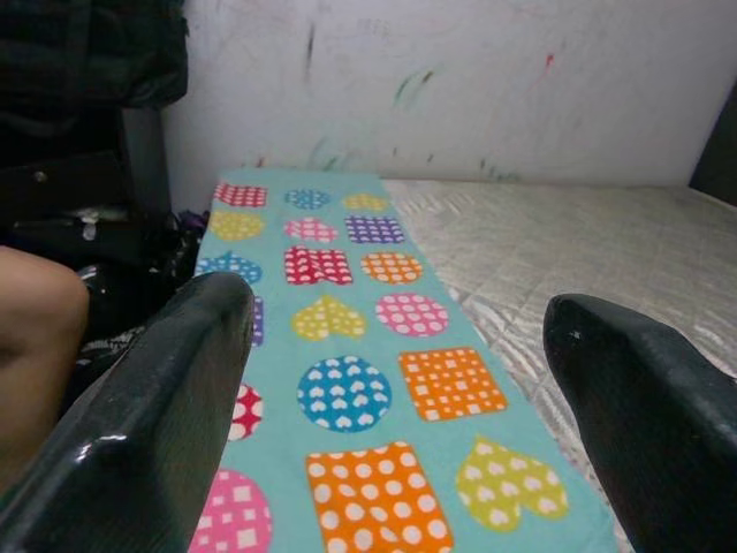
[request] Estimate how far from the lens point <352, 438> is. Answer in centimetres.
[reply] about 58.4 centimetres
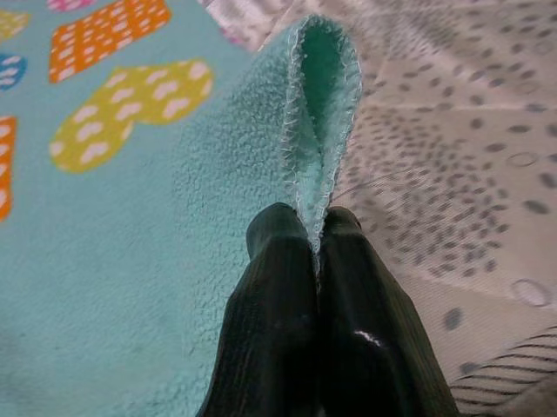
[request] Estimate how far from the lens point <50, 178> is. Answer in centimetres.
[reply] about 23.2 centimetres
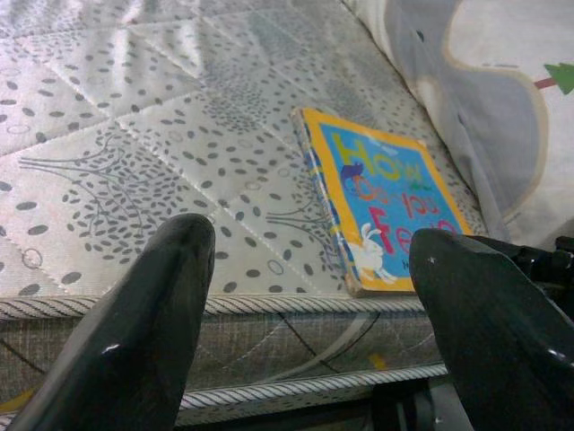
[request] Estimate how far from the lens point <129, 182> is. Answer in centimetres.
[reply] about 23.1 centimetres
